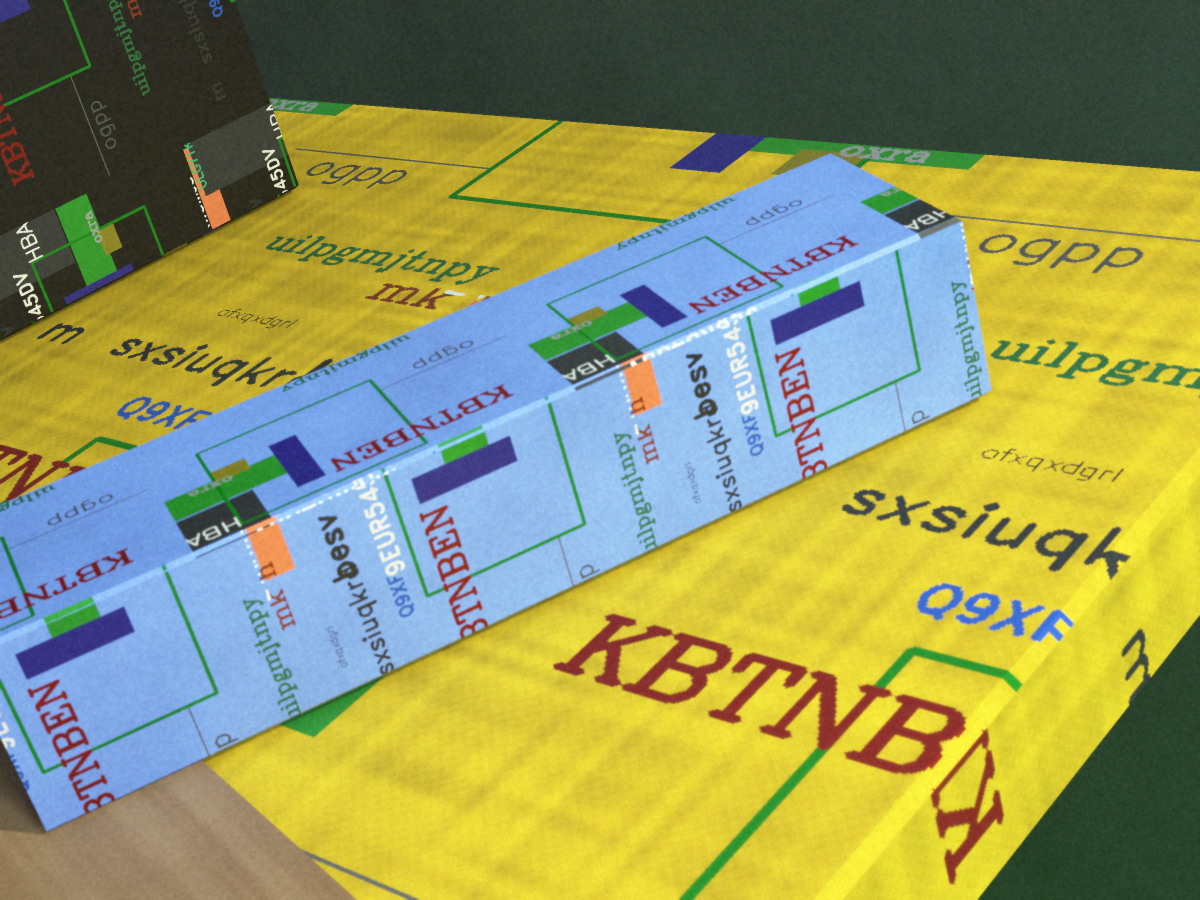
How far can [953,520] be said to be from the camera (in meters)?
0.34

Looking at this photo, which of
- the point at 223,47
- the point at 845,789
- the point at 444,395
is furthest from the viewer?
the point at 223,47

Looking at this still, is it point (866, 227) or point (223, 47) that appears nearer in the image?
point (866, 227)

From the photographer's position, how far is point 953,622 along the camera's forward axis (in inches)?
12.56

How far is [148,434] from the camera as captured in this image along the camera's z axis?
442 millimetres

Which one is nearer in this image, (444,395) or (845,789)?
(845,789)

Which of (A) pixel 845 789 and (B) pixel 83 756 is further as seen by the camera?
(B) pixel 83 756

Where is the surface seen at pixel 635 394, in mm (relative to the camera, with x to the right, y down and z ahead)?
(6, -9, 340)

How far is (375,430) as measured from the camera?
0.34 m

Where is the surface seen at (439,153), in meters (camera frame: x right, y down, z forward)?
(-0.041, -0.077, 0.541)

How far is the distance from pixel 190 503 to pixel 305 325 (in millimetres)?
142

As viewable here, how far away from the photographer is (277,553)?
324mm

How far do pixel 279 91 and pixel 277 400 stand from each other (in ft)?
1.45

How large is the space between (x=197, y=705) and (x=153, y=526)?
2.9 centimetres

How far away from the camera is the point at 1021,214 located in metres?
0.43

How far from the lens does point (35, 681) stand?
0.32 metres

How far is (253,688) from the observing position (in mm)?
332

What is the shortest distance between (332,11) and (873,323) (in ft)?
1.39

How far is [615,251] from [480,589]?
7.1cm

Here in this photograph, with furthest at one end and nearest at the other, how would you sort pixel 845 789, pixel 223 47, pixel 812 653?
pixel 223 47
pixel 812 653
pixel 845 789

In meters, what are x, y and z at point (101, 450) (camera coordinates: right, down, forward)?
(-0.105, 0.000, 0.441)

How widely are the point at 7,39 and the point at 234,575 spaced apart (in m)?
0.21

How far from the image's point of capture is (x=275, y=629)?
329 mm
